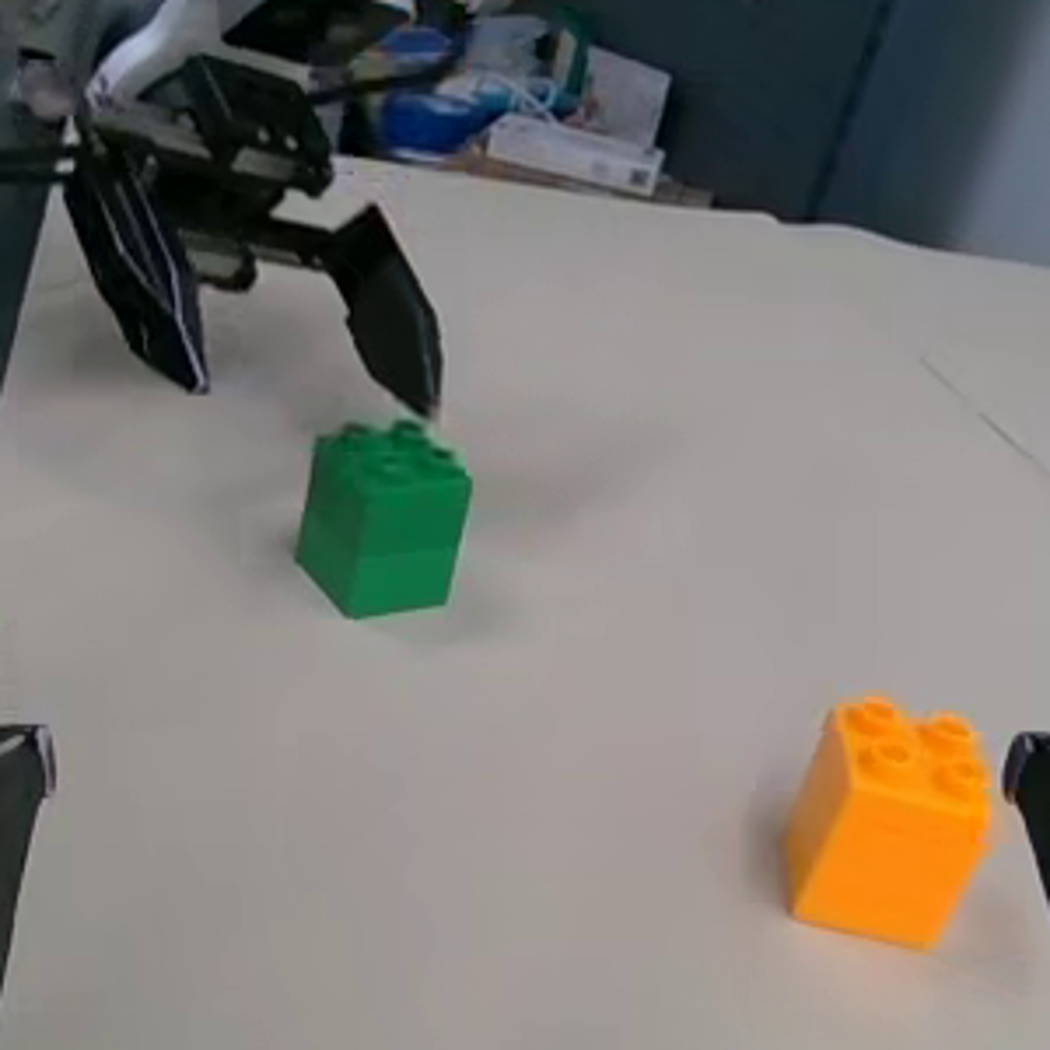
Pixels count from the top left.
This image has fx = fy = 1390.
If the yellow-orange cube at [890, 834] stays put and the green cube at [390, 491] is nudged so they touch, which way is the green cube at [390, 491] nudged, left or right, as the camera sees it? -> right
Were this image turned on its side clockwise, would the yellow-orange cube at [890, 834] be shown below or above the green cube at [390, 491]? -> below
